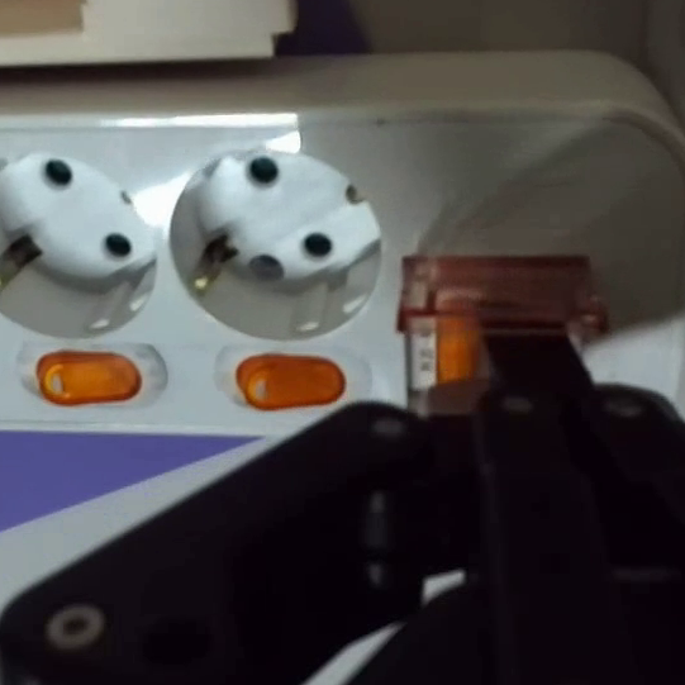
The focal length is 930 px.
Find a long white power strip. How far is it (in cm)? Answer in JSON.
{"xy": [158, 219], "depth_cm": 17.0}
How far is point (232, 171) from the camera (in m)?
0.181
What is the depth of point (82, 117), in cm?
16.3
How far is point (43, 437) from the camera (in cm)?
25.0
